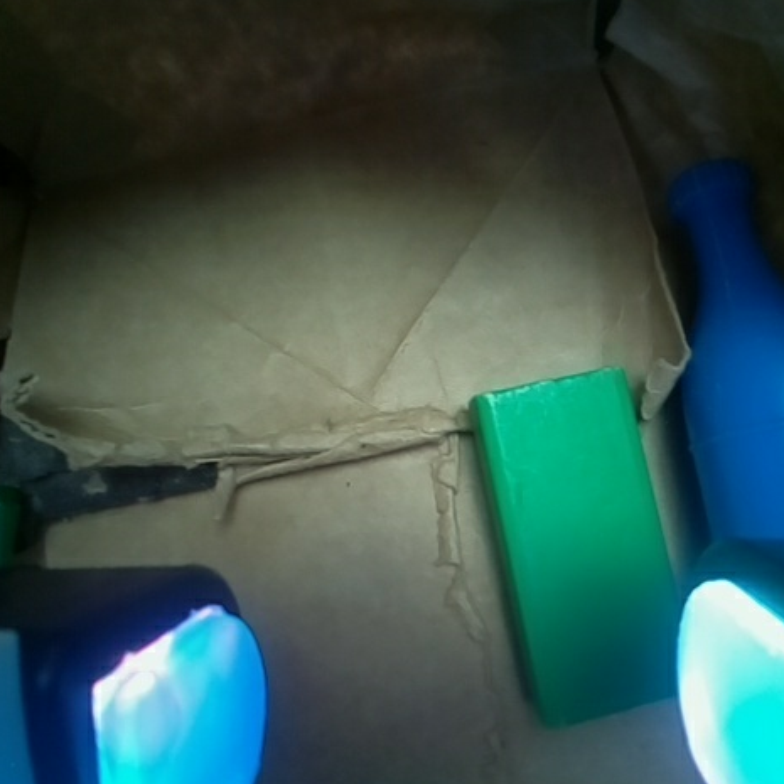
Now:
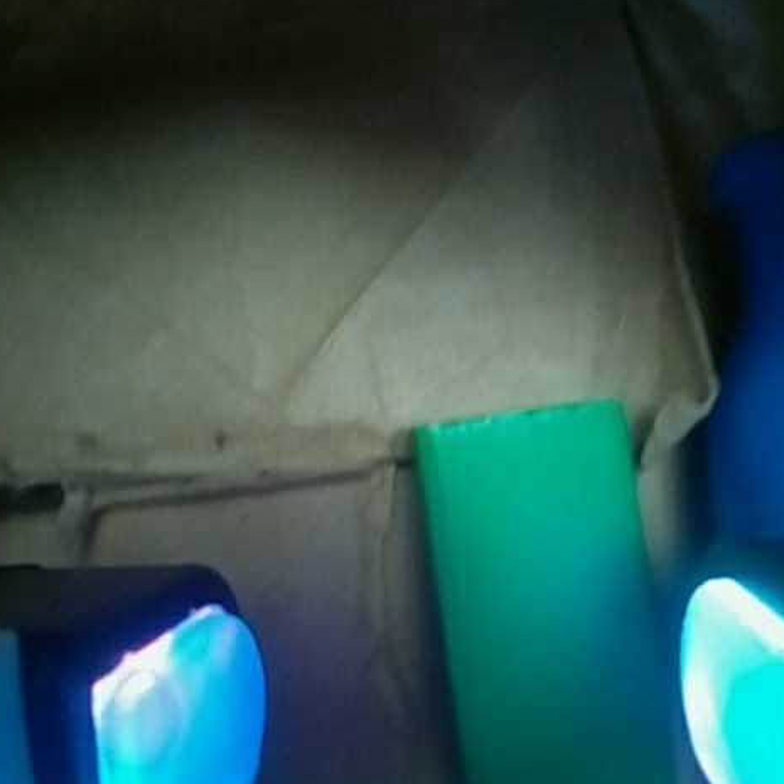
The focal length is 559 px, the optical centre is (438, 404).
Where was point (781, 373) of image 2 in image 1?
[737, 338]
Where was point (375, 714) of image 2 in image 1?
[457, 623]
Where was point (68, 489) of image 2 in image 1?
[220, 469]
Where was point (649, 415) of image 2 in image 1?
[644, 378]
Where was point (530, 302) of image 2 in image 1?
[550, 306]
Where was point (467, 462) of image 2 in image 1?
[514, 420]
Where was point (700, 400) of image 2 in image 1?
[676, 363]
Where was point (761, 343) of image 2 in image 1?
[722, 318]
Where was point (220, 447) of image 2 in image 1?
[330, 430]
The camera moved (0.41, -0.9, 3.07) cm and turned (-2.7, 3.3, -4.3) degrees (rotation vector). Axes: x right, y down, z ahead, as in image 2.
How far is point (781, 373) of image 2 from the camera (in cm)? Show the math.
Same point in image 1: (737, 338)
Lens distortion: too large to triangulate
Depth: about 7.5 cm
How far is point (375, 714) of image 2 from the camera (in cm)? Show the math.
Same point in image 1: (457, 623)
Lens distortion: small
With the camera's turn undone = (457, 623) rotated by (2.7, -3.3, 4.3) degrees = (410, 593)
Disparity in y = 593 - 714 = -121 px
Pixels from centre = 593 - 404 = 189 px
Depth = (focal length * move down - pixels from centre * move ahead) / disparity = (559 * (-0.9) - 189 * 3.07) / (-121) = (-503.1 - 580.23) / (-121) = -1083.33 / (-121) = 9.0 cm
